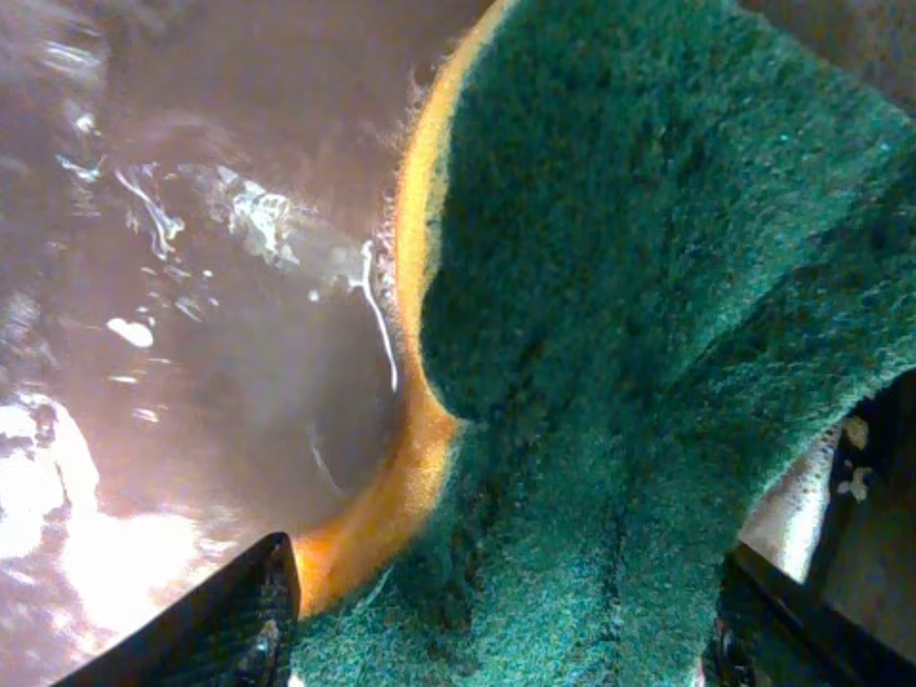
Left/right offset of the sponge @ (699, 245) with respect to the end effector? Tell me briefly. -> Roughly 2.9 centimeters to the right for the sponge @ (699, 245).
need the TCP aimed at the sponge @ (699, 245), camera frame up or down? Tell me briefly. -> I'd say up.
how much further does the gripper need to advance to be level with the sponge @ (699, 245)
Tell me briefly. -> Still 1.3 centimeters.
